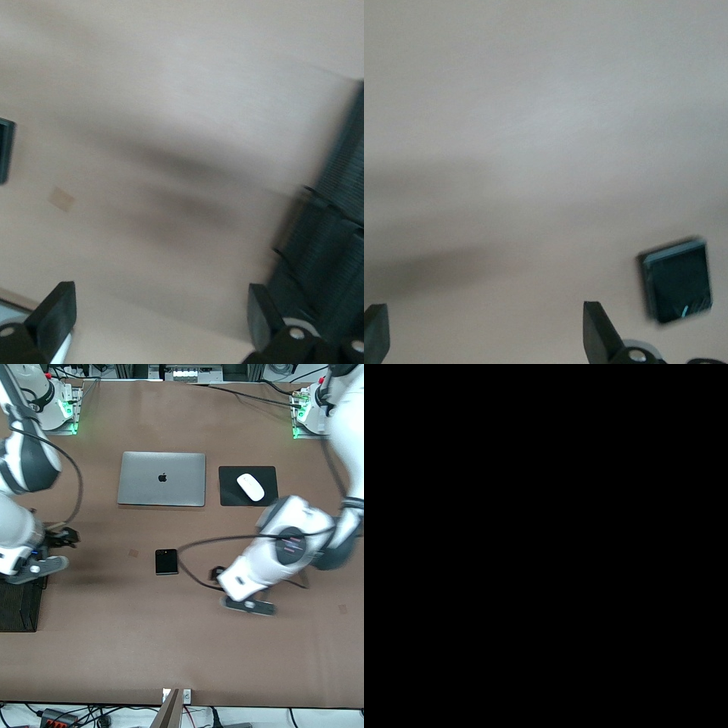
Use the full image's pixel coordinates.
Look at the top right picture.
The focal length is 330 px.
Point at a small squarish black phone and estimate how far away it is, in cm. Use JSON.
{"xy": [675, 279], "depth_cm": 34.6}
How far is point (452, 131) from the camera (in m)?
0.301
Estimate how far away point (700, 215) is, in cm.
35.4
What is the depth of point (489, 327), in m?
0.328
